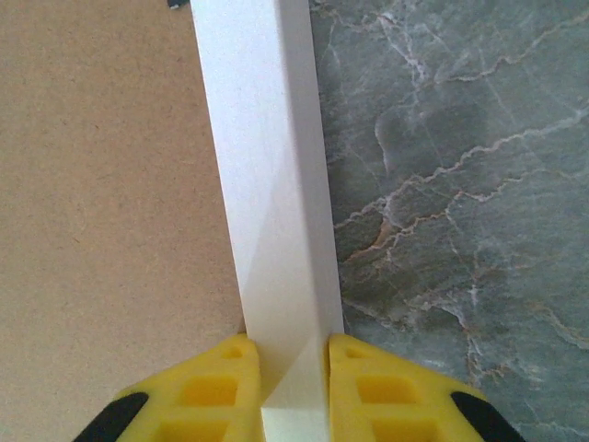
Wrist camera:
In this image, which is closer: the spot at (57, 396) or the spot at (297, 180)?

the spot at (297, 180)

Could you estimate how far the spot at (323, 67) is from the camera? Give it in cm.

9.1 centimeters

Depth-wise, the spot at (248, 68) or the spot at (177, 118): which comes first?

the spot at (248, 68)

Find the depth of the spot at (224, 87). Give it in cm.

7.6 centimeters

